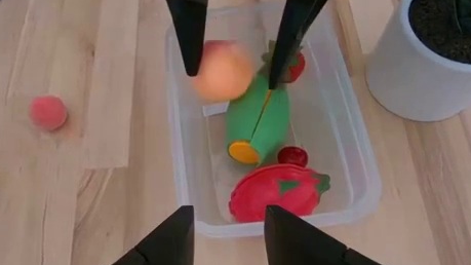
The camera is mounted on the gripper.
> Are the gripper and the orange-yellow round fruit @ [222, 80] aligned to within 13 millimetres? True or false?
False
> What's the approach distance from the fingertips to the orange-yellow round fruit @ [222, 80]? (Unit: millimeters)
Roughly 164 millimetres
